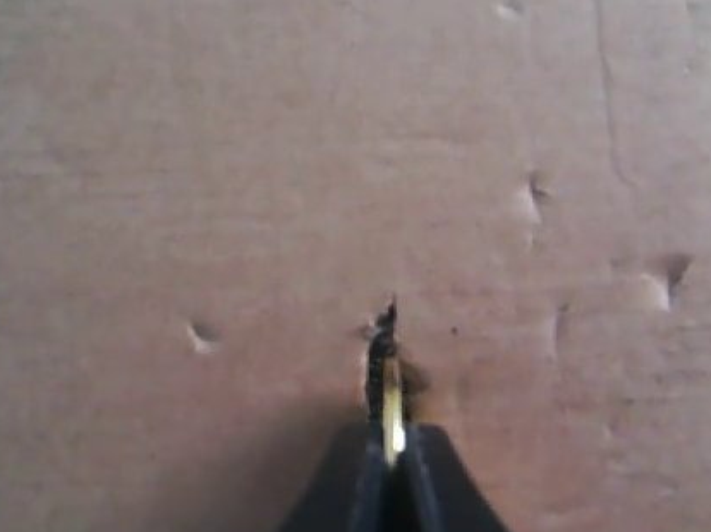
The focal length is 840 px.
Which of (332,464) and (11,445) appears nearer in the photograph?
(332,464)

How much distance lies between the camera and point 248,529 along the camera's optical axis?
14.0cm

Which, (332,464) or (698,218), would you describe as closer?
(332,464)

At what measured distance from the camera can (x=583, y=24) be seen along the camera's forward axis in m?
0.14

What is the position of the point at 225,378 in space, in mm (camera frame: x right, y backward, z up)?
(-22, -142, -19)

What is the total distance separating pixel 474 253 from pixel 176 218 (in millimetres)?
51

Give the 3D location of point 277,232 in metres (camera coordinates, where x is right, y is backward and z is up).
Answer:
(-0.013, -0.143, 0.006)

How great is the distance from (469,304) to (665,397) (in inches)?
1.42

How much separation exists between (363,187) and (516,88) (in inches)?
1.24

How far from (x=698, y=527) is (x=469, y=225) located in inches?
2.45

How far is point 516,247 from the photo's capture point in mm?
143

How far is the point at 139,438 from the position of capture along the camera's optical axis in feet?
0.46

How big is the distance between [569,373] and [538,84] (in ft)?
0.16

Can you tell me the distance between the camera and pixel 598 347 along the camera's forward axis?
0.463 ft

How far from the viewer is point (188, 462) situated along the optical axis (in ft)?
0.46

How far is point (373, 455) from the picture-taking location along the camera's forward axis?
104mm

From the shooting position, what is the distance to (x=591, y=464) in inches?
5.49

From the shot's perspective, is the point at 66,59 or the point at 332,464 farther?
the point at 66,59

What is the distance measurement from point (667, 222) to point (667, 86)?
0.077 feet

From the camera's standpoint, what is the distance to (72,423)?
0.466 feet

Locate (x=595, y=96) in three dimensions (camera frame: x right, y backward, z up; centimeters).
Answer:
(4.1, -14.4, 2.9)
